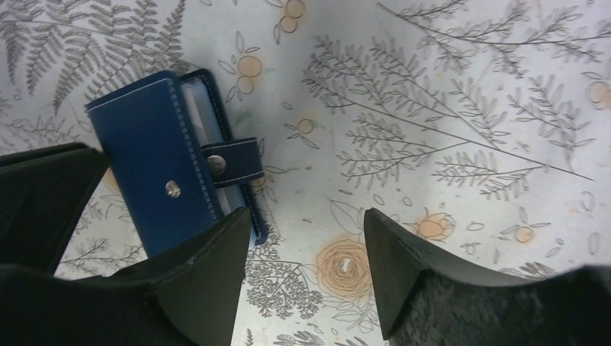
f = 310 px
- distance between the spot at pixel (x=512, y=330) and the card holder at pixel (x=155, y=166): 0.150 metres
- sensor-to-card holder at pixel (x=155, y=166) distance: 0.150 metres
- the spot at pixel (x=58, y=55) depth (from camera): 0.178 metres
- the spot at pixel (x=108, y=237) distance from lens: 0.206 metres
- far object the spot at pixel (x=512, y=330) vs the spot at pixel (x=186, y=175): the spot at pixel (x=186, y=175)
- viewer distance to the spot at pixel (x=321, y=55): 0.159 metres
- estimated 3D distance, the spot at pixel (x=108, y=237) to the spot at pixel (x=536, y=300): 0.234 metres
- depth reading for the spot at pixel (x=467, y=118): 0.157 metres
